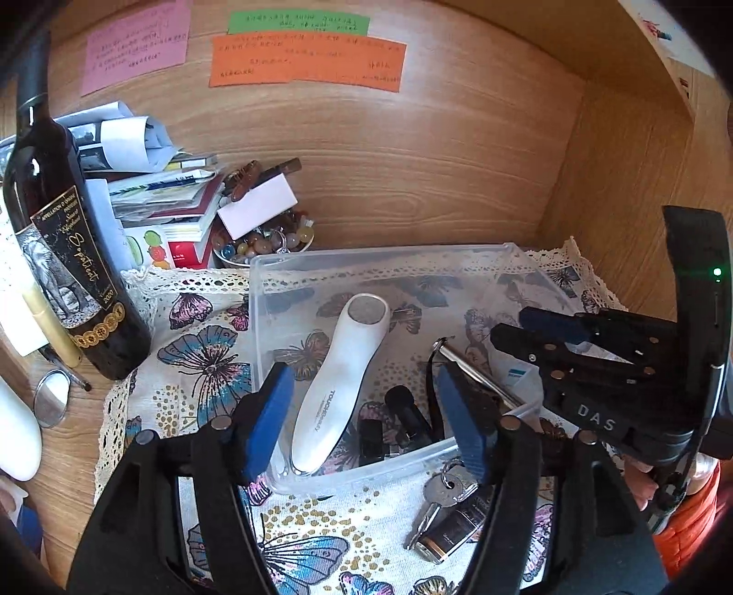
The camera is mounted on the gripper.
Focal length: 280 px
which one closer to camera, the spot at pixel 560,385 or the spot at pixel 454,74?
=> the spot at pixel 560,385
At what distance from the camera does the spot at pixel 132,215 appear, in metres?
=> about 0.152 m
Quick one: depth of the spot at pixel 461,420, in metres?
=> about 0.085 m
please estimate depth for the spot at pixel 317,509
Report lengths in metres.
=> about 0.131 m
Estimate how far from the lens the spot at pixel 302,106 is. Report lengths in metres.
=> about 0.244 m
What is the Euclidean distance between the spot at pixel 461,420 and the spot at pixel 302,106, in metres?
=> about 0.307 m
